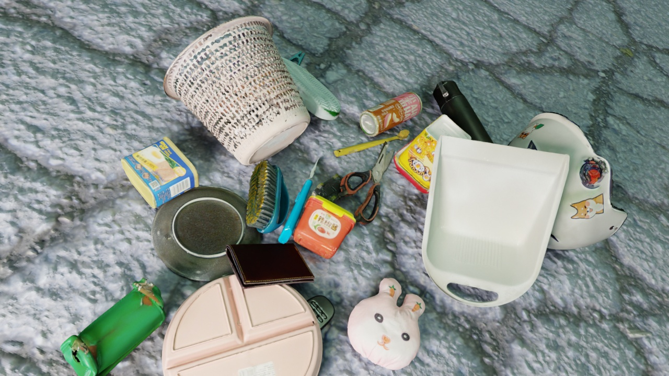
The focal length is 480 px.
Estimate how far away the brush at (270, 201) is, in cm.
83.8
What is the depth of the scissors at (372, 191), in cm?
93.7
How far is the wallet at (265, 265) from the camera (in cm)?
76.1
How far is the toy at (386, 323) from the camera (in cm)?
78.3
